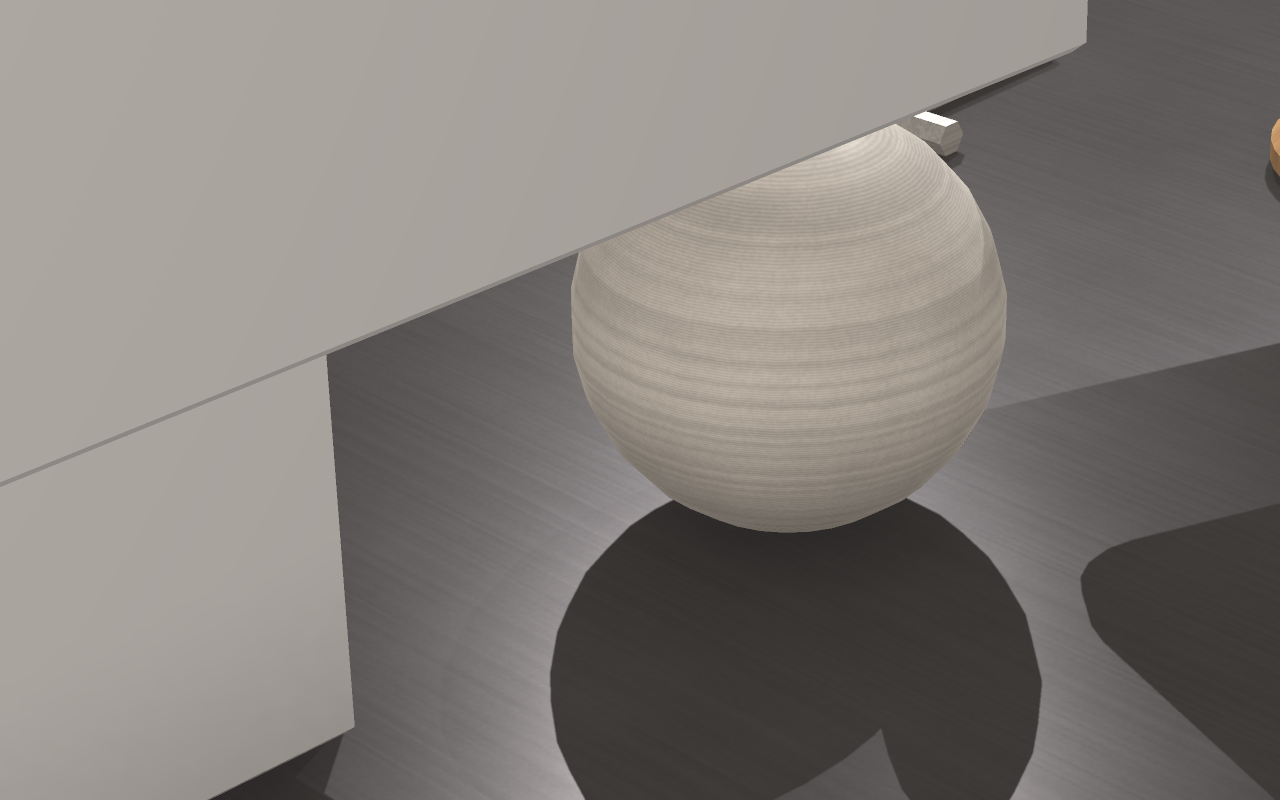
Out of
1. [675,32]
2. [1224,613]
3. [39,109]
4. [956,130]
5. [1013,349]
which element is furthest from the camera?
[956,130]

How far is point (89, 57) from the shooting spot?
0.840 ft

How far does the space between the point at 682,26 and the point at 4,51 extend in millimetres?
71

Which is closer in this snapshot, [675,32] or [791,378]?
[675,32]

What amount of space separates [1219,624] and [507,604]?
0.110m

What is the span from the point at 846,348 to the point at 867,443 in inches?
0.65

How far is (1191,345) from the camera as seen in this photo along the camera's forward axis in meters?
0.608

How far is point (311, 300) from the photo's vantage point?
0.917ft

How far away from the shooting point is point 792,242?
510 millimetres

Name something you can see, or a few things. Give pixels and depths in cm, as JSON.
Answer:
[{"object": "ball", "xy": [798, 337], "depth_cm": 50.9}]

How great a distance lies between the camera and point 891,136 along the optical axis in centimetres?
52.8

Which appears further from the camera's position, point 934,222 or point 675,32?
point 934,222

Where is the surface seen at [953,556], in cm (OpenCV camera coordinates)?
(5.0, 2.5, 54.2)

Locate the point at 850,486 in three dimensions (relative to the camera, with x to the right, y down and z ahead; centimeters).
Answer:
(3.2, 1.3, 52.4)

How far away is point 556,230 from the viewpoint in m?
0.297

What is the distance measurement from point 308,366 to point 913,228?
0.343 ft

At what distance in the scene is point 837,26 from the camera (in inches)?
12.35

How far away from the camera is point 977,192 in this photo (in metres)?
0.671
